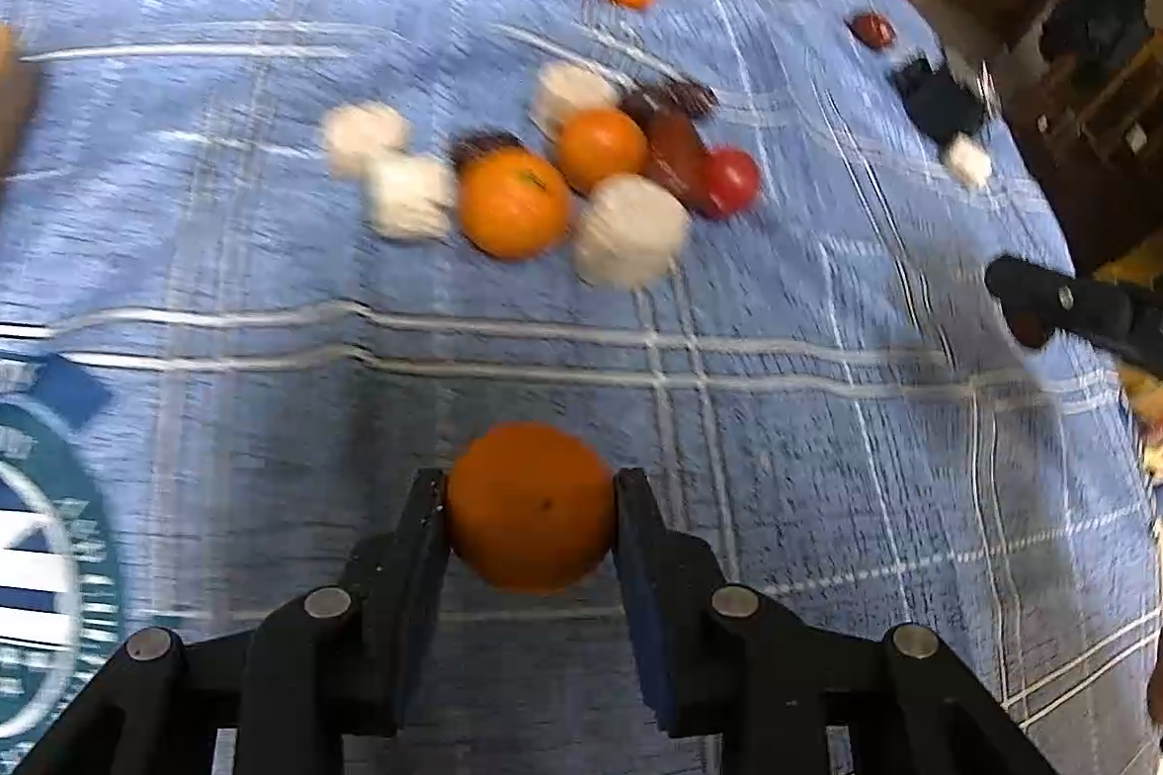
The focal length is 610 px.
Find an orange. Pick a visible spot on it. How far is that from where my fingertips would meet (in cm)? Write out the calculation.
Where the fingertips would meet: pixel (530, 485), depth ≈ 13.1 cm
Orange: pixel (531, 501), depth ≈ 10.5 cm
Ahead = object depth − fingertip depth = 10.5 − 13.1 = -2.6 cm
Right of the fingertips ≈ 0.0 cm
Down from the fingertips ≈ -0.4 cm
Distance = √(ahead² + right² + down²) = √((-2.6)² + 0.0² + (-0.4)²) = 2.6 cm
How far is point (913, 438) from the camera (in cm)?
20.6
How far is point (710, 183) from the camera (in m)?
0.22
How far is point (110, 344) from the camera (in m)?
0.15
